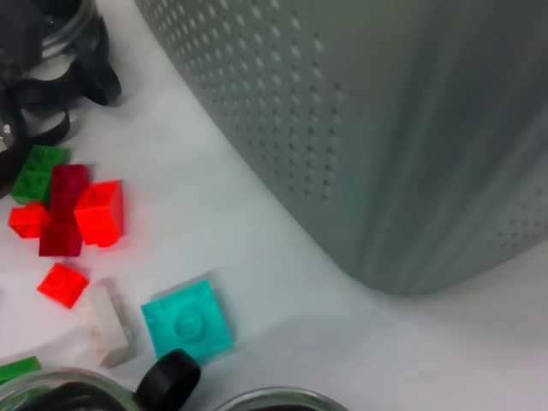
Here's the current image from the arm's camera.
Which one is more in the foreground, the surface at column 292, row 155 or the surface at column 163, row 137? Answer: The surface at column 292, row 155
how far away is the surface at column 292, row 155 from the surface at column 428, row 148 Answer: Approx. 3.2 inches
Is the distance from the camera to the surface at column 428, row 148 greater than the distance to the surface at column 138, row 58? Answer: No
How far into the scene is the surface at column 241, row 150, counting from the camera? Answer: Approx. 10.7 inches
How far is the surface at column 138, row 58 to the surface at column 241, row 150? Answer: Approx. 4.1 inches
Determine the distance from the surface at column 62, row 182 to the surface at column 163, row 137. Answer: Approx. 2.3 inches
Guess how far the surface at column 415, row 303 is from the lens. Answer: Approx. 9.6 inches
